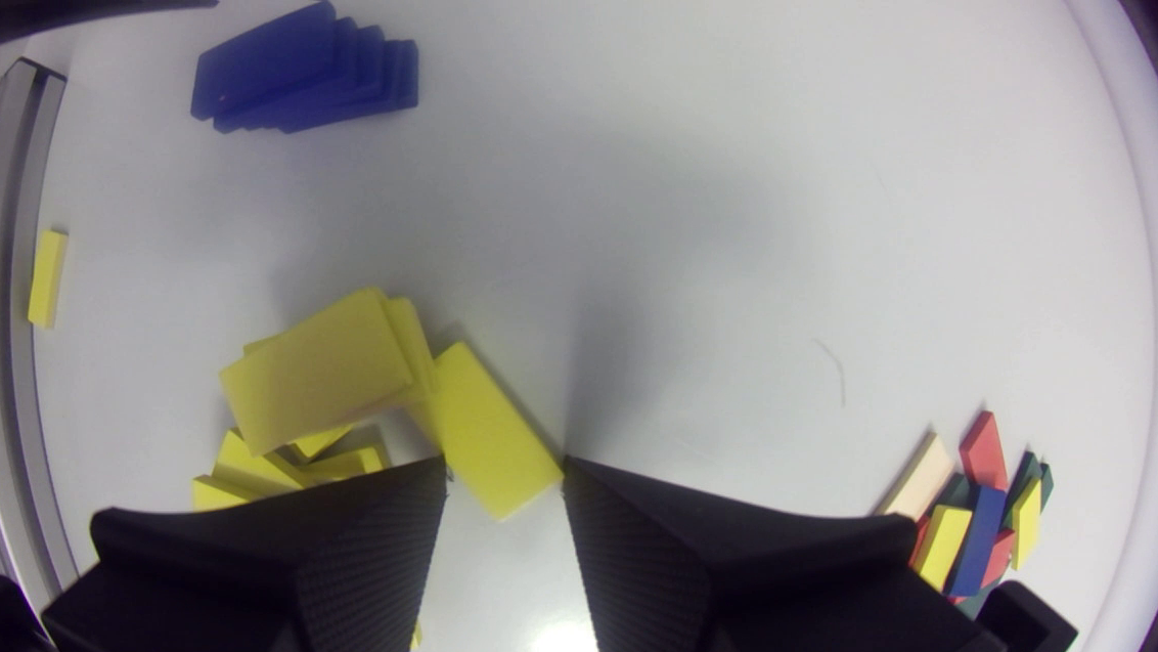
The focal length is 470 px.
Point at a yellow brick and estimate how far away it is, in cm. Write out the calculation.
Position in the image: (489, 431)
Endpoints: (432, 373), (532, 500)
Size in the image = √((532 - 432)² + (500 - 373)²) = 162 px
Physical size ≈ 4.0 cm
Distance = focal length · physical size / size in the image = 470 · 4.0 / 162 = 11.6 cm
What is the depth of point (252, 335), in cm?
12.0
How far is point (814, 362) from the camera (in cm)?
11.0
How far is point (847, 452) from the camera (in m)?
0.109
